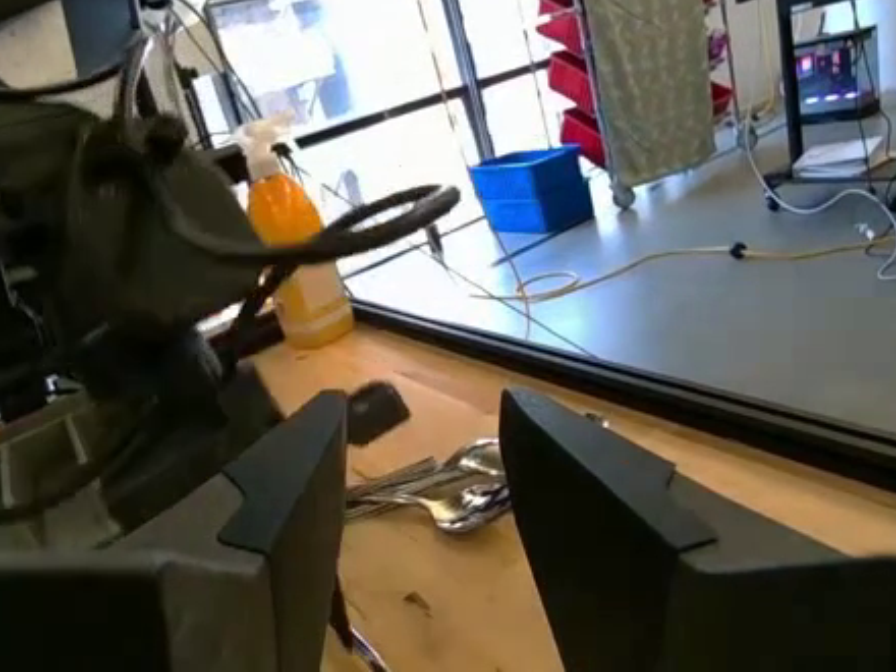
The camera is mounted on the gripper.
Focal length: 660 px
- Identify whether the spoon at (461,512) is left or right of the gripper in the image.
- right
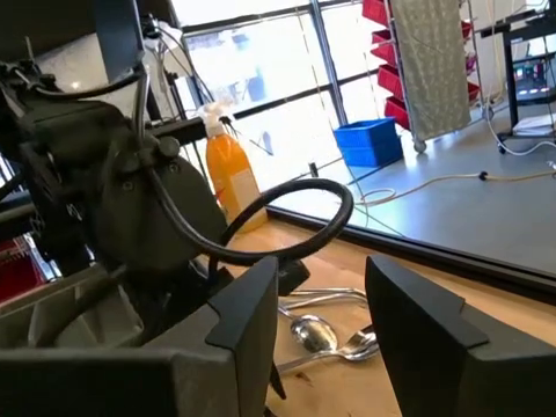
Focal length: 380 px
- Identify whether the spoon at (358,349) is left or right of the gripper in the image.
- right
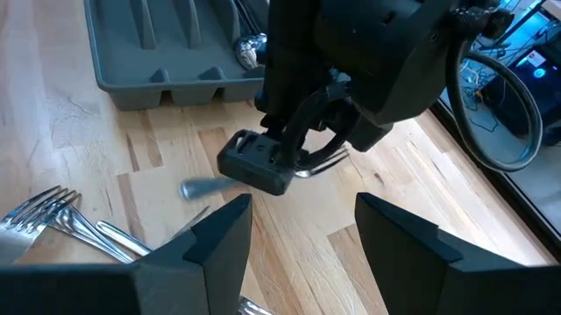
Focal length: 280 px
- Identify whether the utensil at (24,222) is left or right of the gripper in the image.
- left
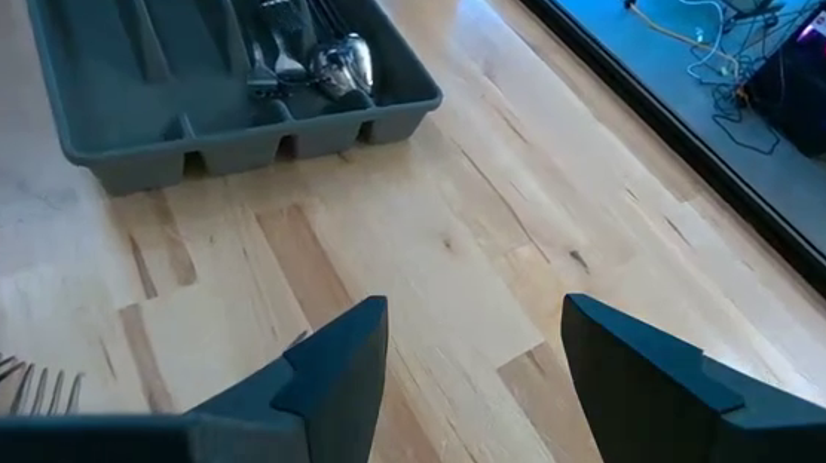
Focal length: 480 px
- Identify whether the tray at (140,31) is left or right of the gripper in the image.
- left
